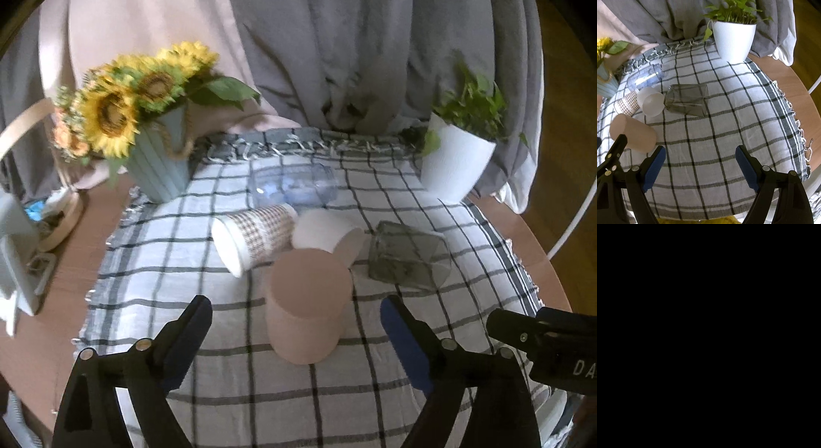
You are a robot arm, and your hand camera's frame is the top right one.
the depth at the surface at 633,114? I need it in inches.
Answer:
10.6 inches
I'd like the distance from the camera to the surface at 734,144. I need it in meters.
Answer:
0.221 meters
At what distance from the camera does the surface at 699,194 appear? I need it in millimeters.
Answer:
176 millimeters
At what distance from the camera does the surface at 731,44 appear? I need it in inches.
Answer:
10.7 inches
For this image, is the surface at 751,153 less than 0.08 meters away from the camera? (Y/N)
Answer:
N
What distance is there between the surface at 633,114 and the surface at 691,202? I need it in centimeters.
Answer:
29.4 centimeters
